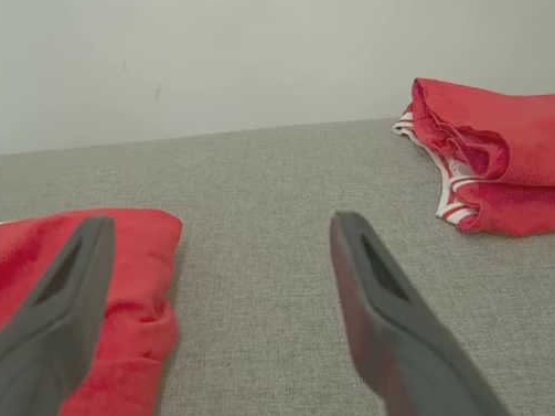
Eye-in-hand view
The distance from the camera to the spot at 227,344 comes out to 25 cm.
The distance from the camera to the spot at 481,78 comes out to 64 cm.
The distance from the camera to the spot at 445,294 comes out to 27 cm.
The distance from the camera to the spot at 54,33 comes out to 60 cm.
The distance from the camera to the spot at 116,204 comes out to 37 cm.
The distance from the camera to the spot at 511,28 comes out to 61 cm.
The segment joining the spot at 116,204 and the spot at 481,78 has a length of 46 cm.
